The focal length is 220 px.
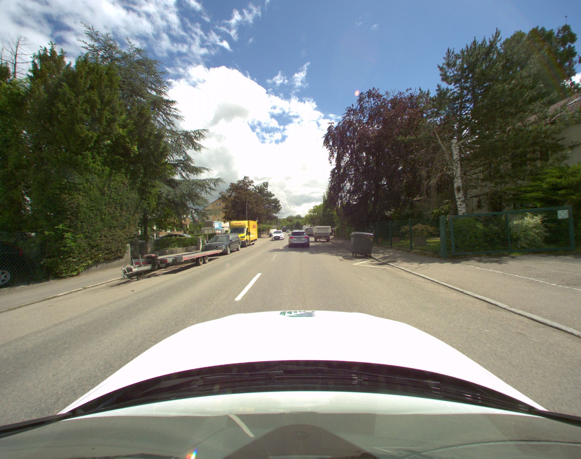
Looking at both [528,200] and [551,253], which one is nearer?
[551,253]

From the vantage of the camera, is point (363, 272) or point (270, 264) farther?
point (270, 264)

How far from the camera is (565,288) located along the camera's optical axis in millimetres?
4588

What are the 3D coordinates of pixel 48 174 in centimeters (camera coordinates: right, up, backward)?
(-897, 193, -793)

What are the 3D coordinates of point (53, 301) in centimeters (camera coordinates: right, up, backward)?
(-617, -185, -556)

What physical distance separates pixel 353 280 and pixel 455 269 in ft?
11.5

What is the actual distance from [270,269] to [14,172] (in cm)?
1049

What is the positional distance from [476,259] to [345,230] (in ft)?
60.4

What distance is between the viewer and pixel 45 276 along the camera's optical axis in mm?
8124

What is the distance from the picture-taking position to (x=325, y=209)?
43084mm

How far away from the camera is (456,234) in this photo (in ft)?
30.4

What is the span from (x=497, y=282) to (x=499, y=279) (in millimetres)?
338

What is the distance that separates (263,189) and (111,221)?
1612 inches

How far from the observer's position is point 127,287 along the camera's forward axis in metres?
6.57

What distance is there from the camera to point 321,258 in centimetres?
1118

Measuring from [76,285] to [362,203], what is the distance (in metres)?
17.6

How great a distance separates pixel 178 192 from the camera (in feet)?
45.2

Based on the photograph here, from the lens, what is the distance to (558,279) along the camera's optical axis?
523 centimetres

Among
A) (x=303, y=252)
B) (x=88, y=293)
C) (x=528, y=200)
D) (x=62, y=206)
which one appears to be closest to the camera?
(x=88, y=293)

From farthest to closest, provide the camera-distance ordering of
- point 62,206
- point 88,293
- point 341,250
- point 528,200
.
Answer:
point 341,250, point 528,200, point 62,206, point 88,293

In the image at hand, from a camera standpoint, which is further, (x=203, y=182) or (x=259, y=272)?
(x=203, y=182)

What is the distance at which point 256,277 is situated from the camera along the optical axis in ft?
23.0

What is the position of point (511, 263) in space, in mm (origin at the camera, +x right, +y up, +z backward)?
(6940, -1105, -6953)
